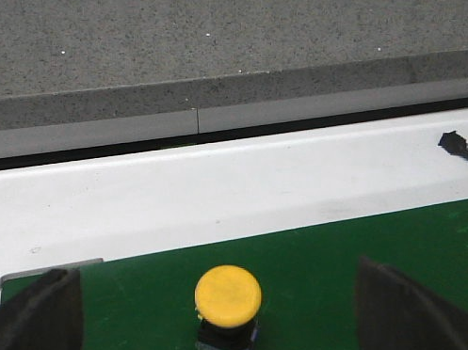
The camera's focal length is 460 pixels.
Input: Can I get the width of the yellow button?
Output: 38 millimeters.
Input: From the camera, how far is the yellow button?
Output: 265 millimeters.
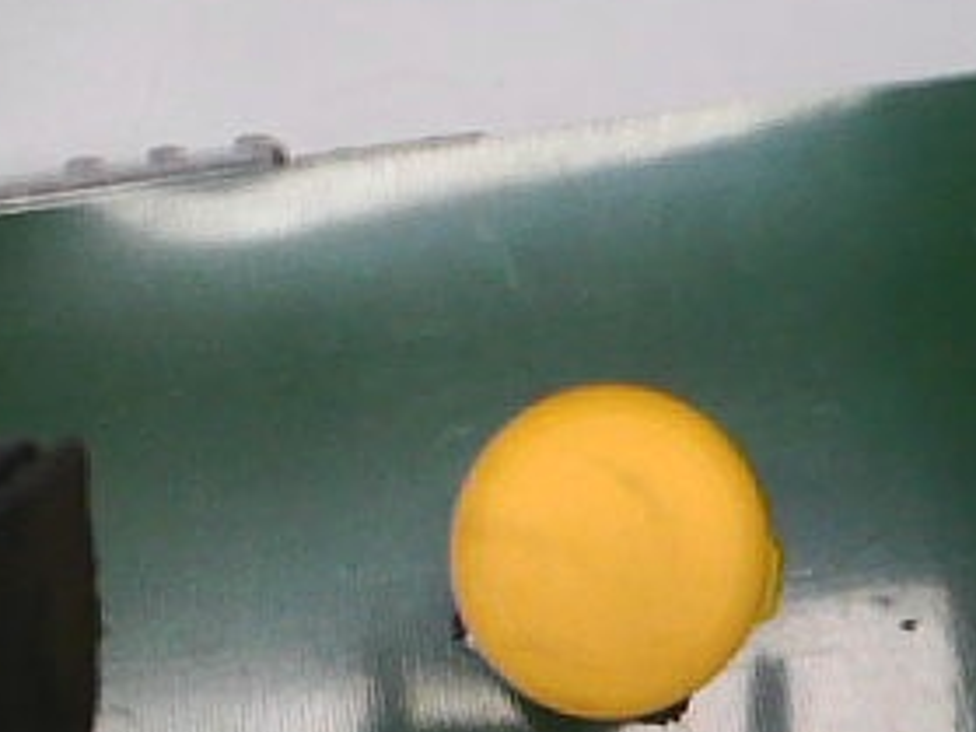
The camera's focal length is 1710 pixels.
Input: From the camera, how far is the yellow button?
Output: 192 millimeters.
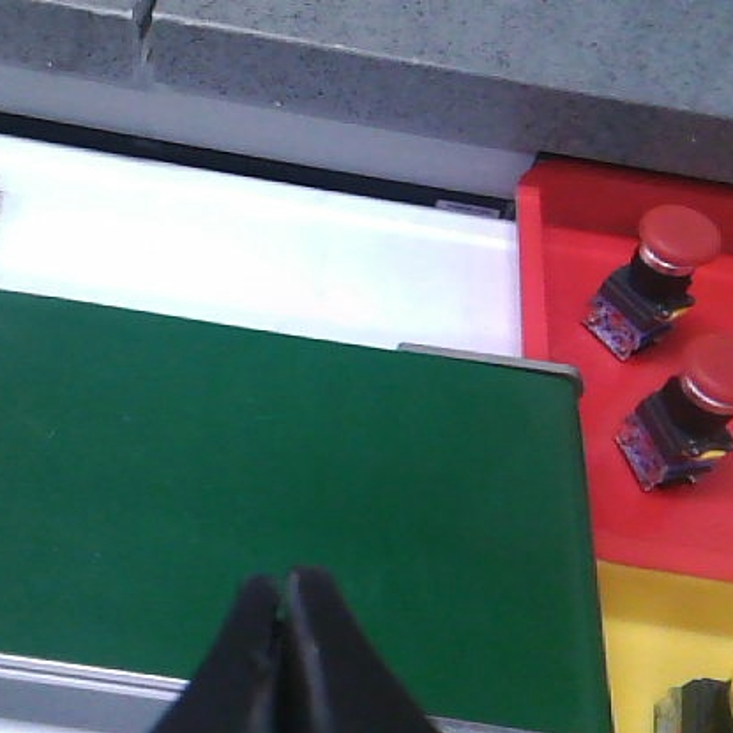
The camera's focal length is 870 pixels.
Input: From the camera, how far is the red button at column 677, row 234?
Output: 408 millimeters.
